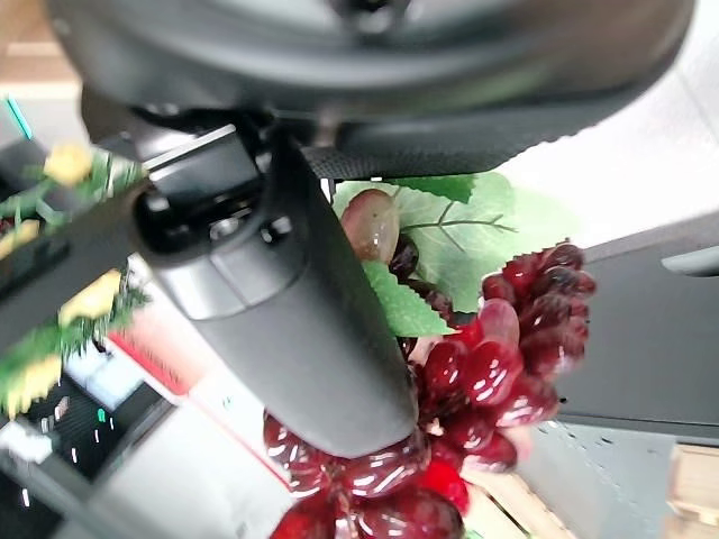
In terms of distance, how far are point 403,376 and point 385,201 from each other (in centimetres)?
5.4

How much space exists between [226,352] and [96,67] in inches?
1.67

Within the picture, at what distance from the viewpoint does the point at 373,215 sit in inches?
4.16

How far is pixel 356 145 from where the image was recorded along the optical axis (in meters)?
0.060

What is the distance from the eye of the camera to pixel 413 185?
0.369 ft

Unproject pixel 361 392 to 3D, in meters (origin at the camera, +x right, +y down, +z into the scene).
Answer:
(0.001, 0.025, 0.071)

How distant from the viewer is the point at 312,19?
35 mm

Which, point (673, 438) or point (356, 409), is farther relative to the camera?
point (673, 438)

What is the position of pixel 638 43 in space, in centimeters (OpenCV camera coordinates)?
(3.7, -3.0, 4.3)

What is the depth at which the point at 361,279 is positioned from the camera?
6.8 cm

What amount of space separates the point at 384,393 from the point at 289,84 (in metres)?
0.063

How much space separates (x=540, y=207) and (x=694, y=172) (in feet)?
1.982

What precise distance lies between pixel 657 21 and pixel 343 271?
0.055 metres

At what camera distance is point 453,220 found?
116mm

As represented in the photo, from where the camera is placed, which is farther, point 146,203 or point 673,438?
point 673,438

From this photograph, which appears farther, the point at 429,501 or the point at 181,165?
the point at 429,501

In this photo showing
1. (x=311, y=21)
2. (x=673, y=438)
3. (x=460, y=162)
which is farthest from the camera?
(x=673, y=438)

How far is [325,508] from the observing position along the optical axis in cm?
10.1

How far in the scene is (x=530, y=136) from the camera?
0.057m

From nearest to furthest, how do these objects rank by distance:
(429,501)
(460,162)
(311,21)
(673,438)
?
(311,21)
(460,162)
(429,501)
(673,438)

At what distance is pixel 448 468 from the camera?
111 millimetres

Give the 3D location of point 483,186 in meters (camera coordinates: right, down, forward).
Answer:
(0.041, -0.029, 0.110)

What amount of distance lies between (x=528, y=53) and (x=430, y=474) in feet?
0.368
